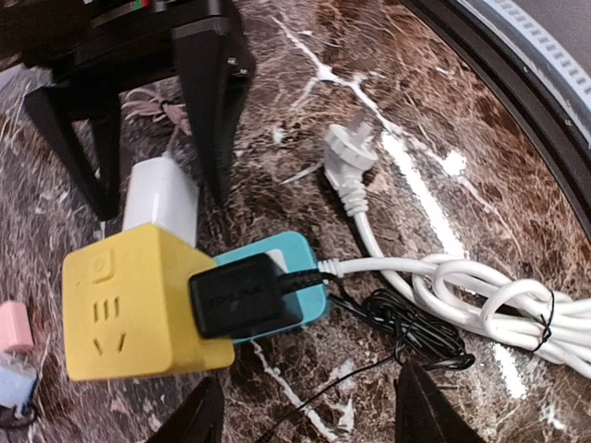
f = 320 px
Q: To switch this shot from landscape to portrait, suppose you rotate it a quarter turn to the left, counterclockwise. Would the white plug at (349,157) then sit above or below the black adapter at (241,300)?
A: above
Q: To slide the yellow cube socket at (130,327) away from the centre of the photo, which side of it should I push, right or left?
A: right
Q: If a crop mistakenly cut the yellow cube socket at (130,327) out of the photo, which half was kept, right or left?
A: right
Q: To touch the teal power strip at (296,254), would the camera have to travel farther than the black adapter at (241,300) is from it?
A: yes
